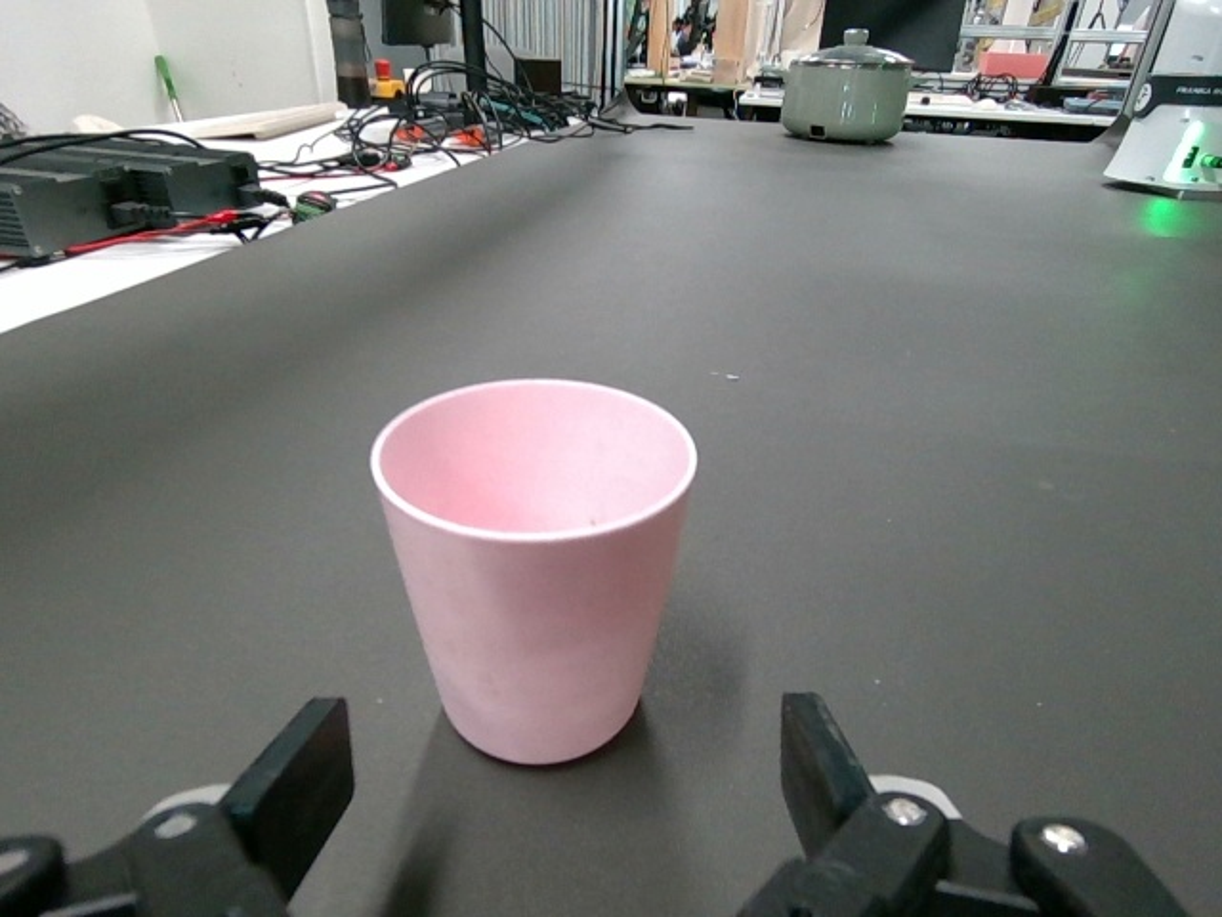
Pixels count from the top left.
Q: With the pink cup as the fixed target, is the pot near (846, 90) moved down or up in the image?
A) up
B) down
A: B
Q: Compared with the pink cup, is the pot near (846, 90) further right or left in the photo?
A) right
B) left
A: A
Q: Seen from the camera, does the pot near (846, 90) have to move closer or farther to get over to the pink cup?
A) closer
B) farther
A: A
